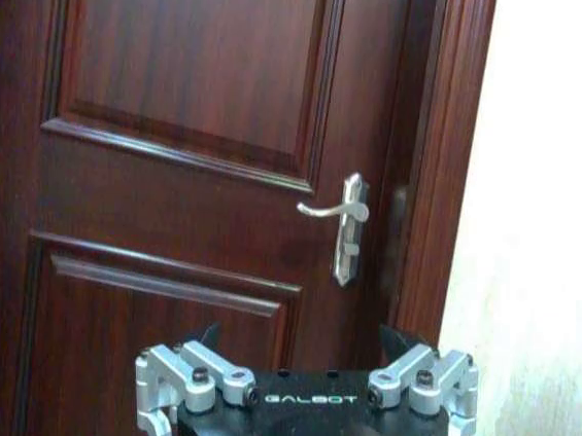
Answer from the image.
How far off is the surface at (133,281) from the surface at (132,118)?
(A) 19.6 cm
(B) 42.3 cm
A
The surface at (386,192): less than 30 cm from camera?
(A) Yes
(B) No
B
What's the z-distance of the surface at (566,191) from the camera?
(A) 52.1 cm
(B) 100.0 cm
A
